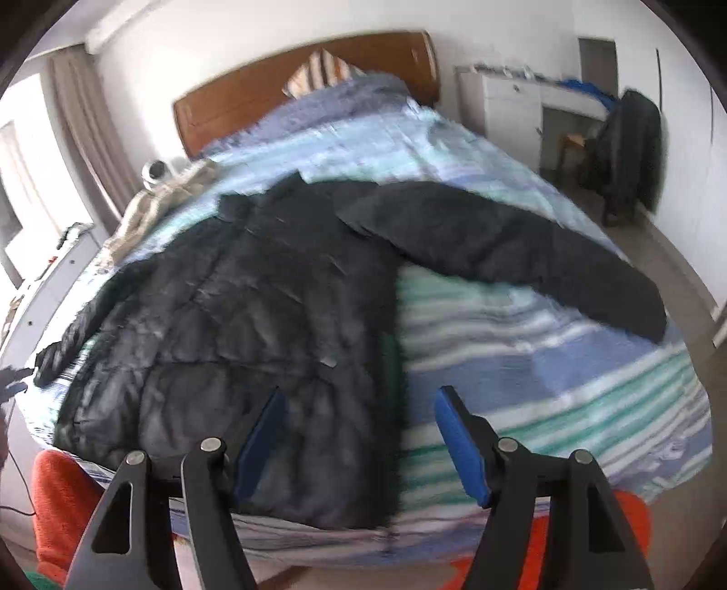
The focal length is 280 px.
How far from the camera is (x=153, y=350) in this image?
25.6cm

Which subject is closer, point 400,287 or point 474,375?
point 474,375

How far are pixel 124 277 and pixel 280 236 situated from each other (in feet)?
1.091

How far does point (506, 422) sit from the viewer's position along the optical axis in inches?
6.97

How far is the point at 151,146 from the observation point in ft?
4.900

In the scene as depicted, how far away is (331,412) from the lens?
0.574ft

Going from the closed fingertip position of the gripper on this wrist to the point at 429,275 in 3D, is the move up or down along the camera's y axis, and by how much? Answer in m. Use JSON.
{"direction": "up", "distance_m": 0.086}

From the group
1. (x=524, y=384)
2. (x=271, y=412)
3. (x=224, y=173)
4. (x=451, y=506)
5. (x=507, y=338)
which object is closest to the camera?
(x=271, y=412)

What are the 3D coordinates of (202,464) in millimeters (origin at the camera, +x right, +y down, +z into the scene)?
(-43, 41, 61)

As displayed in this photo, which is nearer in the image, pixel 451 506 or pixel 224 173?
pixel 451 506

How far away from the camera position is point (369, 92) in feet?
3.713

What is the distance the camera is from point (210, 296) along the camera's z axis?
1.004ft

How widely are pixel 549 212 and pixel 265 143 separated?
52.77 inches

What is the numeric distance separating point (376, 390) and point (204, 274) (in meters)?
0.334

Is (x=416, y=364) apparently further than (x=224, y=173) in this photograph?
No

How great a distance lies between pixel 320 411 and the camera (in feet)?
0.587

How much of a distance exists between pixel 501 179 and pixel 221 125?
184.0cm

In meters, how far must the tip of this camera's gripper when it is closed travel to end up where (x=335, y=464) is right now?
0.060

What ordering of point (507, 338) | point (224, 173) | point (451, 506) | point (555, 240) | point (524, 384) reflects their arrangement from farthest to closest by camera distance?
1. point (224, 173)
2. point (555, 240)
3. point (507, 338)
4. point (524, 384)
5. point (451, 506)

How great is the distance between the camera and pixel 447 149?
0.605 metres

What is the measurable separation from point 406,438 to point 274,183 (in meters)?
0.578

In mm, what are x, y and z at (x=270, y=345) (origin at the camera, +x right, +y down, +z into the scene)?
(-79, 26, 239)

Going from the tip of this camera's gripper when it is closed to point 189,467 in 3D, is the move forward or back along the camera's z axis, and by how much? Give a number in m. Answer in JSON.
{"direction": "back", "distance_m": 0.071}

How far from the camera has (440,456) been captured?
0.571ft

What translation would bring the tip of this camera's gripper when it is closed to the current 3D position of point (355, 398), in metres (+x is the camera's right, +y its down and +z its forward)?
(-0.003, 0.017, 0.048)

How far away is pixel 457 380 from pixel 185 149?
227.6 cm

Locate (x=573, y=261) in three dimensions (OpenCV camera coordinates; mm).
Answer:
(255, -66, 254)
